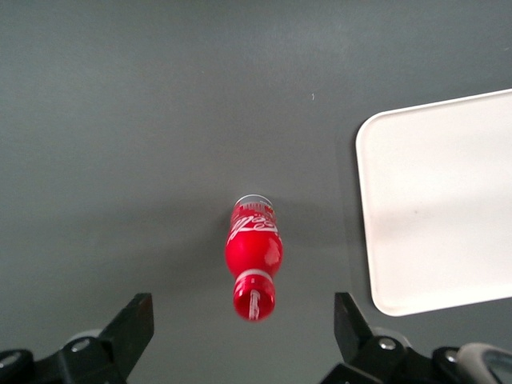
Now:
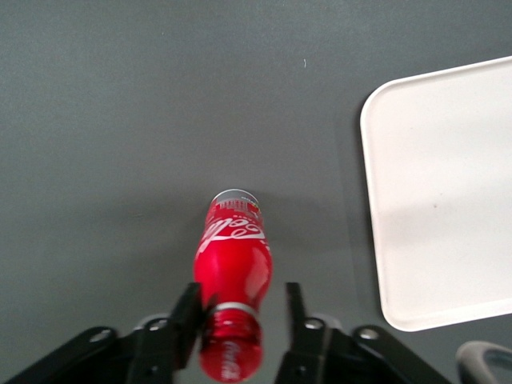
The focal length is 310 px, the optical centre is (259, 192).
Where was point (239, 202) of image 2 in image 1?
[258, 205]
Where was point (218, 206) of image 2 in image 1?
[241, 207]
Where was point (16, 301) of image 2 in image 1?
[73, 282]
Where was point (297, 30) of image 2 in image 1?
[307, 72]
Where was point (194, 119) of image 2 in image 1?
[224, 138]
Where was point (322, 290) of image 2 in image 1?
[323, 279]
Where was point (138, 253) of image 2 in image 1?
[173, 244]
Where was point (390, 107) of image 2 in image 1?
[379, 132]
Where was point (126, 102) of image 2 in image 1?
[171, 124]
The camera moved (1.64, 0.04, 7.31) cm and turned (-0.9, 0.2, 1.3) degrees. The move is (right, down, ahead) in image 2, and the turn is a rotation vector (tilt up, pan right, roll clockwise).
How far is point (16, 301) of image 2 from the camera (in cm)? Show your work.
In image 1: (73, 282)
Lens distortion: small
Without the rotation = (73, 282) rotated by (0.9, -0.2, -1.3) degrees = (74, 281)
Disparity in x = 74 - 16 = 58 px
Pixels from centre = 74 - 259 = -185 px
Depth = (focal length × move right - pixels from centre × move ahead) / disparity = (310 × 1.64 - (-185) × 7.31) / 58 = (508.4 - (-1352.35)) / 58 = 1860.75 / 58 = 32.1 cm
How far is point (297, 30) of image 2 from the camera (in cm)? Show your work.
In image 1: (307, 72)
Lens distortion: small
Without the rotation = (307, 72) rotated by (0.9, -0.2, -1.3) degrees = (303, 65)
Disparity in y = 65 - 30 = 35 px
Pixels from centre = 65 - 192 = -127 px
Depth = (focal length × move down - pixels from centre × move ahead) / disparity = (310 × 0.04 - (-127) × 7.31) / 35 = (12.4 - (-928.37)) / 35 = 940.77 / 35 = 26.9 cm
